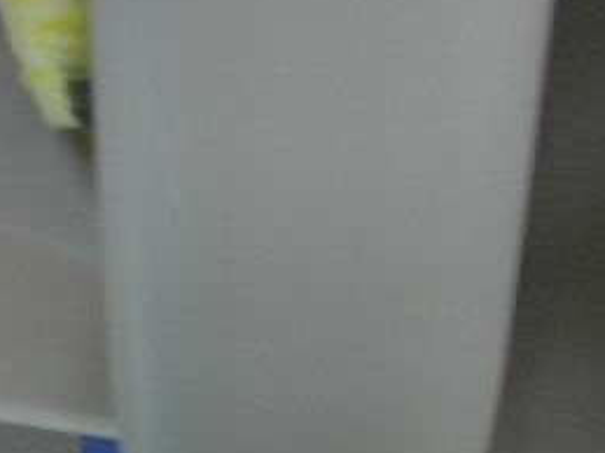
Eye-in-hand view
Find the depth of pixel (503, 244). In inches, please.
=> 4.3 inches
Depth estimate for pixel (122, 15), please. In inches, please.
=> 3.9 inches
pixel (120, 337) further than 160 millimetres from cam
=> no
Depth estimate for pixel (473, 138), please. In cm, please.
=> 10.2 centimetres
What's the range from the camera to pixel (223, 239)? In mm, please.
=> 100 millimetres
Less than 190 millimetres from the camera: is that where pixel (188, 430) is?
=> yes
